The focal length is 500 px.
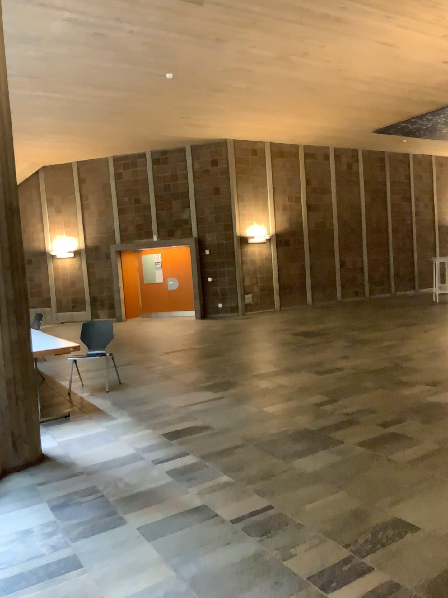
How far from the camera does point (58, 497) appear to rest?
322 centimetres

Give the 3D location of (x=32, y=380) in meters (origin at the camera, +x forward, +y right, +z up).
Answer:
(3.84, -1.47, -0.64)

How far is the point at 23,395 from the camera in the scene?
376cm

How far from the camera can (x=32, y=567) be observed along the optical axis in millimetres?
2498

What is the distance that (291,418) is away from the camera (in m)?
4.48

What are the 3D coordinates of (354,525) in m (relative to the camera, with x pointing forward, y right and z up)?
(2.67, 0.69, -1.22)

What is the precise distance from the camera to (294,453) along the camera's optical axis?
12.1 ft

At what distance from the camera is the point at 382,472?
10.8 ft

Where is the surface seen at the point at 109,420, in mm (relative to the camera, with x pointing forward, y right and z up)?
(4758, -1096, -1170)

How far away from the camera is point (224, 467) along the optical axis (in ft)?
11.6

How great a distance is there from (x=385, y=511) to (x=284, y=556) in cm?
70

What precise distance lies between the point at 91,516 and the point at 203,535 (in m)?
0.73

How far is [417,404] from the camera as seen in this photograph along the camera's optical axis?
15.4ft

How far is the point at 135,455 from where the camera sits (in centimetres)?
385

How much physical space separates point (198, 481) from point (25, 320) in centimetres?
179
